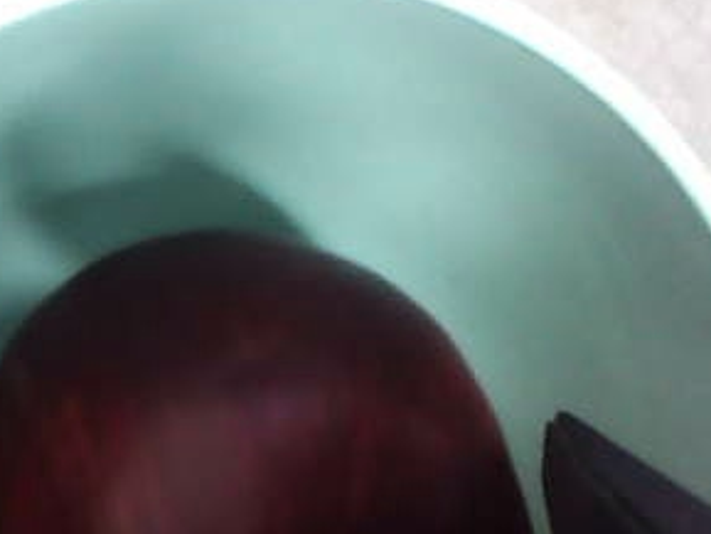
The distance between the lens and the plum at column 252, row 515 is 94 mm.
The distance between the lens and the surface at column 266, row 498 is 94 mm.
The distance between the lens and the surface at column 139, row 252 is 114 mm.
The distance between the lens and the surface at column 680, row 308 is 135 mm.
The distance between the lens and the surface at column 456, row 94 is 128 mm.
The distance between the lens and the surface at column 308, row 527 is 94 mm.
